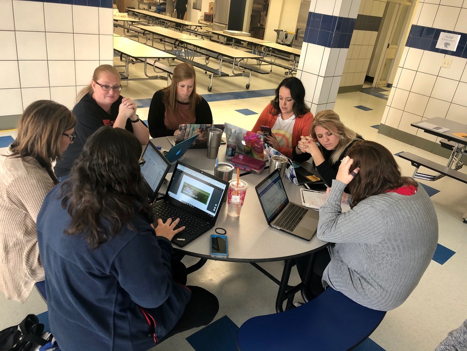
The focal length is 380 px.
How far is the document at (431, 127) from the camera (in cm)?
405.1
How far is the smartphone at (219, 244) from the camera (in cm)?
170.4
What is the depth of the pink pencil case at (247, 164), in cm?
246.1
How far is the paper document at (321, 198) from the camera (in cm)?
224.6
